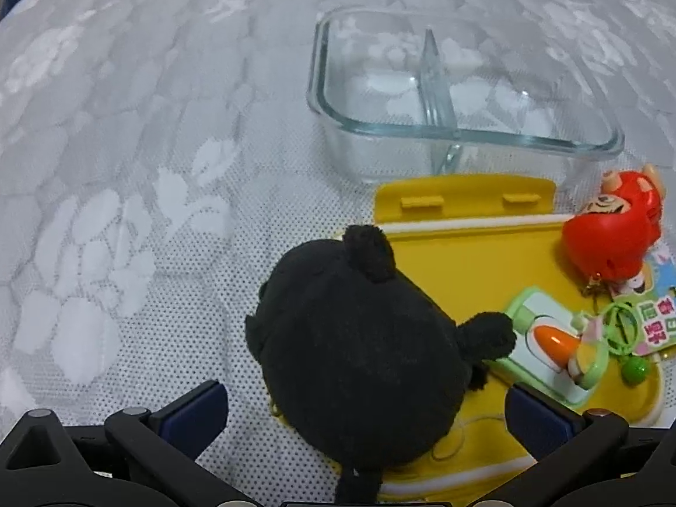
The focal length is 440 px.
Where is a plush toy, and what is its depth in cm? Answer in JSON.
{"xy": [365, 364], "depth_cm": 13.5}
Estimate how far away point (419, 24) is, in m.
0.354
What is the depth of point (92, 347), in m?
0.196
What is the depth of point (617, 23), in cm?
41.3
